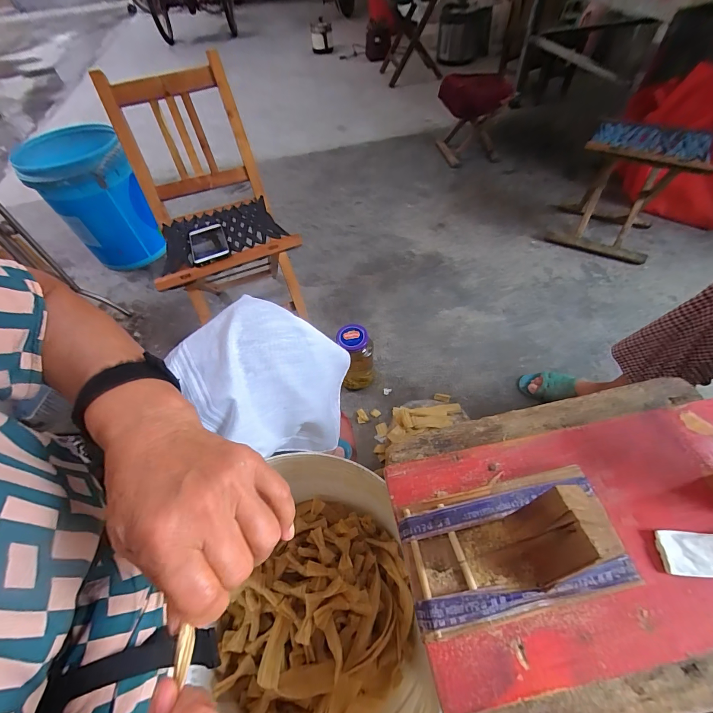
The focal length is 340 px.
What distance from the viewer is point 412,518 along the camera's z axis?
26.7 centimetres

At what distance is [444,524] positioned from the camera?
0.864 feet

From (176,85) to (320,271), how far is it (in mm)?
571

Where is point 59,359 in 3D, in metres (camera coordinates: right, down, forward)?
(-0.221, 0.002, 0.250)

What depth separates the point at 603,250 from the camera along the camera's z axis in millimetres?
1117

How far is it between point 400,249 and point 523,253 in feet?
1.376

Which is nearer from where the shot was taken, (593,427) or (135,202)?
(593,427)

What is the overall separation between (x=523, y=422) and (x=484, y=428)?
0.135 ft

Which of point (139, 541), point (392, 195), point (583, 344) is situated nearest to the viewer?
point (139, 541)

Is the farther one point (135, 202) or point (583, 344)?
point (135, 202)

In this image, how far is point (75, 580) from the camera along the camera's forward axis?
0.727 feet

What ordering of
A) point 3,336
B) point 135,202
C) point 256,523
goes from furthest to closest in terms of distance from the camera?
point 135,202 → point 3,336 → point 256,523

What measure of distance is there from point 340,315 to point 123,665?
0.863 meters

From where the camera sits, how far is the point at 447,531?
260 mm

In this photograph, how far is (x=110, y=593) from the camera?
0.856 ft

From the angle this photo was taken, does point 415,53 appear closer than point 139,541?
No

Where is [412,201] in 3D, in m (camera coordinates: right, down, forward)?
(0.233, -0.648, 1.401)

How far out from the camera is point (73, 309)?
0.929ft

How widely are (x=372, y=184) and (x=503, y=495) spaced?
143.3 centimetres

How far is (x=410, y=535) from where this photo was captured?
0.860 feet

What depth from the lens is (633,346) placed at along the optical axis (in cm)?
64.1

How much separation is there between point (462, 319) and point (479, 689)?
2.886ft

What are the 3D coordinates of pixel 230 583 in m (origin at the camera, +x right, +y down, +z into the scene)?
(-0.071, 0.128, 0.190)
